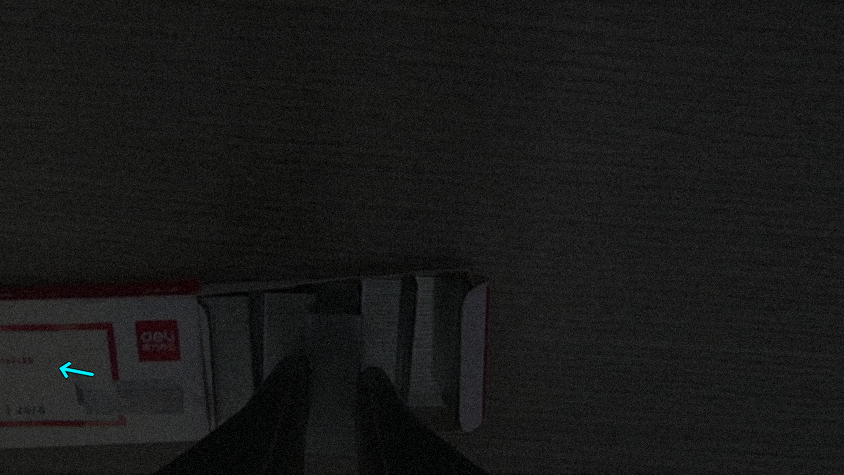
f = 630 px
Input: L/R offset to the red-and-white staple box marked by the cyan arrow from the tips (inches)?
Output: Left 2.5 inches.
